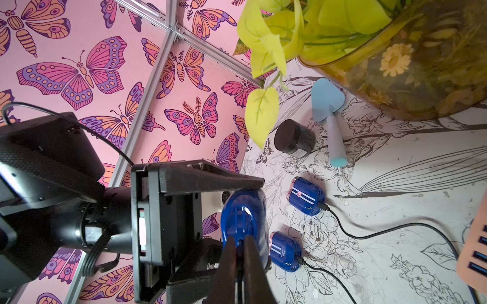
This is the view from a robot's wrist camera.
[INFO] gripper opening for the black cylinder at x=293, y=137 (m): 0.086
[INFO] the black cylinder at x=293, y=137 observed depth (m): 0.351
